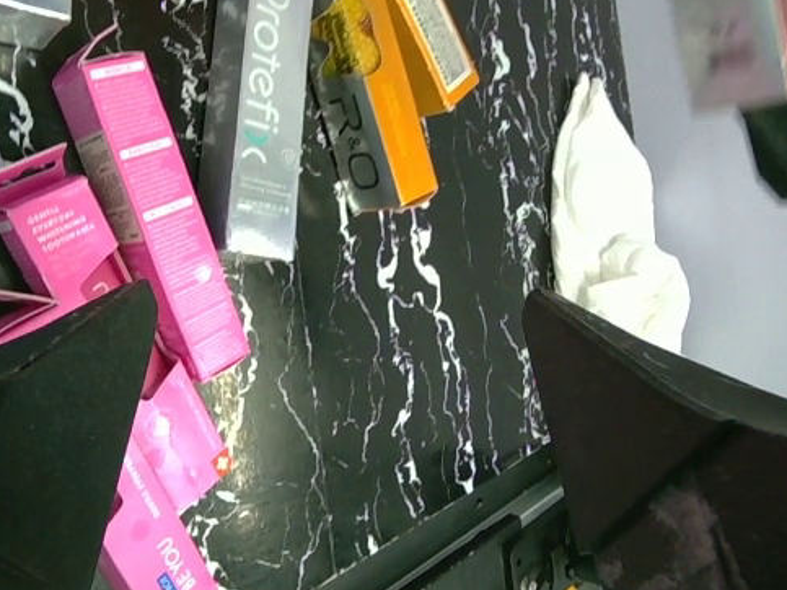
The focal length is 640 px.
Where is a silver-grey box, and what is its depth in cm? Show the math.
Location: (259, 59)
Endpoints: (207, 101), (303, 108)
Apparent span = √((303 - 207)² + (108 - 101)²) = 96 px
Physical span ≈ 5.3 cm
Distance from the camera = focal length · physical span / apparent span = 640 · 5.3 / 96 = 35.3 cm
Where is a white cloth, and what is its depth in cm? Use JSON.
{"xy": [611, 264], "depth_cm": 62.0}
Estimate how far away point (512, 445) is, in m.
0.530
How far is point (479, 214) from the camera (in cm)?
52.6
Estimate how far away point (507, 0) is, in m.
0.586
